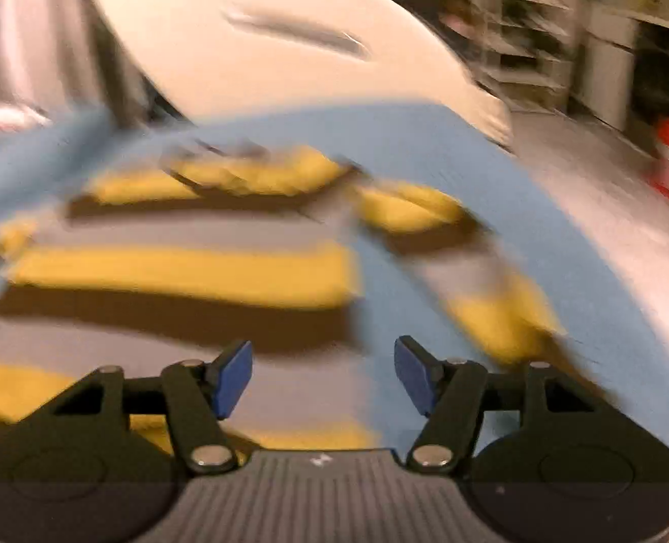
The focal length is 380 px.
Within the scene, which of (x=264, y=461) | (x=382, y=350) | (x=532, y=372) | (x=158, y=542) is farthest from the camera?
(x=382, y=350)

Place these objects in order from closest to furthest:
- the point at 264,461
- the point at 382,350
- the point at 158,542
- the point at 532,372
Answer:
the point at 158,542 < the point at 264,461 < the point at 532,372 < the point at 382,350

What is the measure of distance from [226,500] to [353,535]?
0.019 metres

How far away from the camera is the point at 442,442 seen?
0.063m

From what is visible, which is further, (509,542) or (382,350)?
(382,350)

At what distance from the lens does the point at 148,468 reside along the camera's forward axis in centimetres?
5.1

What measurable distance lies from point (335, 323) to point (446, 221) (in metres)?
0.176

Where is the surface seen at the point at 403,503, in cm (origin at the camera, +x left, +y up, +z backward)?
(-1.0, -3.4, -4.8)

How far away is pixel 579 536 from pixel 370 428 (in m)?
0.174

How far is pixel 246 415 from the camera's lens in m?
0.215

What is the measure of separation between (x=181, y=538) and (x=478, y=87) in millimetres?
1184

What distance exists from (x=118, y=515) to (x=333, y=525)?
0.031 meters

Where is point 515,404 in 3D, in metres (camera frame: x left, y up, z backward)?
(-0.046, -0.034, -0.084)

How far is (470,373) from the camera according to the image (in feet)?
0.298

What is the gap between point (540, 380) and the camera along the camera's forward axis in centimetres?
8.1

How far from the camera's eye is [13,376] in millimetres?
239

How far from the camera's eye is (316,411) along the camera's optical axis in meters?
0.214

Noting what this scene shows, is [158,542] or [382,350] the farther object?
[382,350]

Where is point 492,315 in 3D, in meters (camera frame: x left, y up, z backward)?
(-0.117, -0.032, -0.262)

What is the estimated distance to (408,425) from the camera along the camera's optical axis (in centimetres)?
20.1

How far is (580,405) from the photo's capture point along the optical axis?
7.1cm
